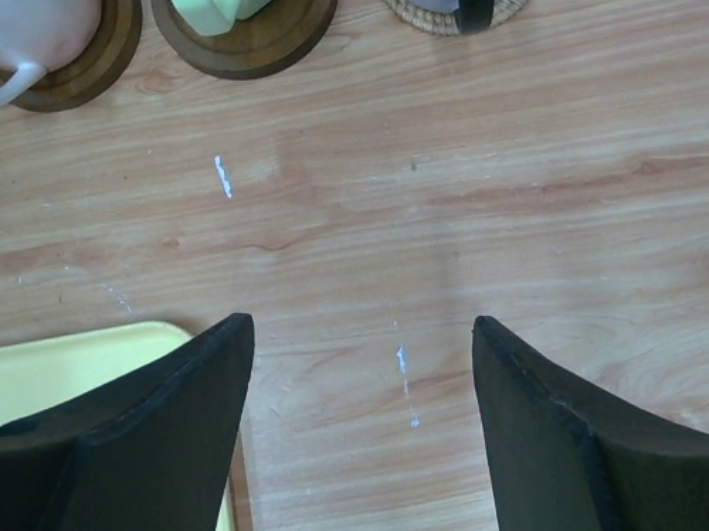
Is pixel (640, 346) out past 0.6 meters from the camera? nope
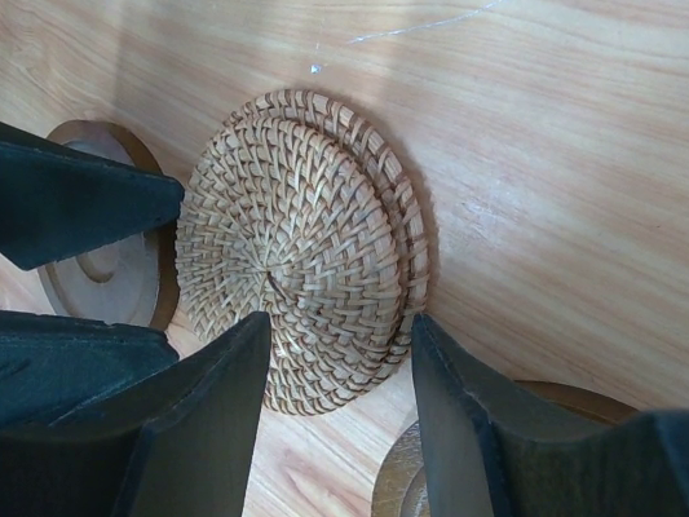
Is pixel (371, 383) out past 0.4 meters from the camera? nope
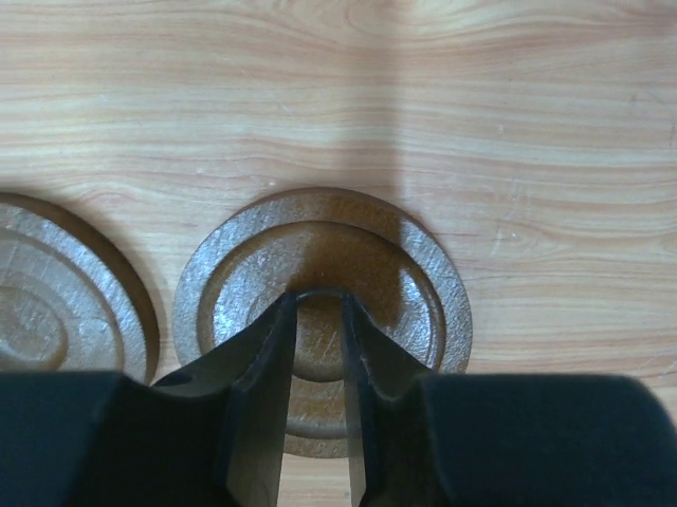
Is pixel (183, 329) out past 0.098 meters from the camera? yep
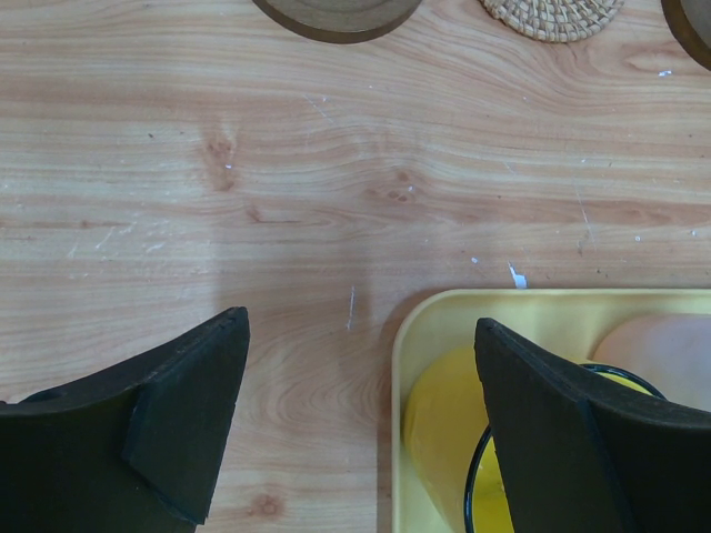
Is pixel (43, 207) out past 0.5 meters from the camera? nope
